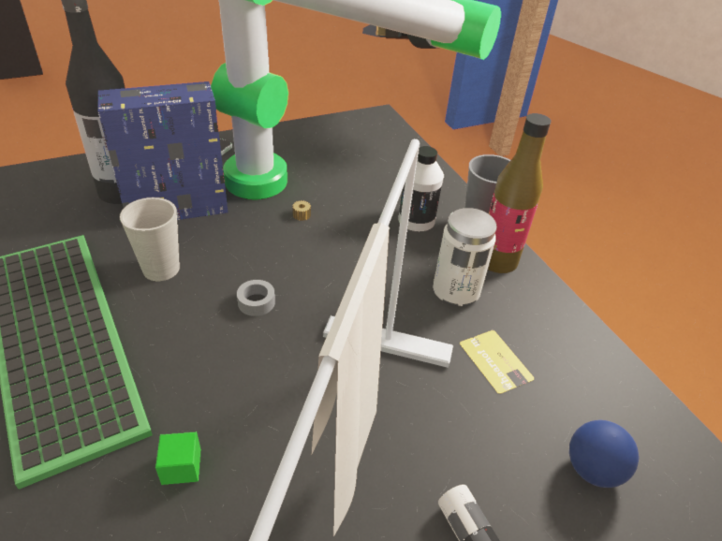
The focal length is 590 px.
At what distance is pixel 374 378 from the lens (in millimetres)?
537

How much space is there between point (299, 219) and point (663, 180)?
226.3cm

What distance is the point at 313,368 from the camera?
709mm

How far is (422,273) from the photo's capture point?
84.5 cm

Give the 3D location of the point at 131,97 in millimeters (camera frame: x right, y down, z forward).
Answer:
(-306, -230, 783)

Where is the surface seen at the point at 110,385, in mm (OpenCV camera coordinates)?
(-279, 127, 654)

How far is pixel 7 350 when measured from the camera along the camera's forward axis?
0.681 m

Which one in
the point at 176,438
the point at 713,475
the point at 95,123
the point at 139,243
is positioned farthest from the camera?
the point at 95,123

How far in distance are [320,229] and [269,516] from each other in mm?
650

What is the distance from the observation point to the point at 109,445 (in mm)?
605

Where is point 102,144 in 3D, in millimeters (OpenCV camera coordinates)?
(-374, -182, 849)

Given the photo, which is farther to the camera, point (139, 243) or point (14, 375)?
point (139, 243)

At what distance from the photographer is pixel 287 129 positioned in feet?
3.677

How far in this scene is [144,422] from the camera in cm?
62.6

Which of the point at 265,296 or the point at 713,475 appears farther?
the point at 265,296

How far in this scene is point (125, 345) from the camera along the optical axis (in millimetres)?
717

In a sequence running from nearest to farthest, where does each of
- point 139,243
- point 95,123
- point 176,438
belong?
point 176,438 < point 139,243 < point 95,123

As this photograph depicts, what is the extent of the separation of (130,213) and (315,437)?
0.479 meters

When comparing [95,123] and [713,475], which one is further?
[95,123]

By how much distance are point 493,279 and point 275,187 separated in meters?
0.373

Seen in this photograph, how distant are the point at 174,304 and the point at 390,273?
29.8cm

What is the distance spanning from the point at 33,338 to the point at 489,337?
0.557 metres

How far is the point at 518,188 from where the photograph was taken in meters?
0.760
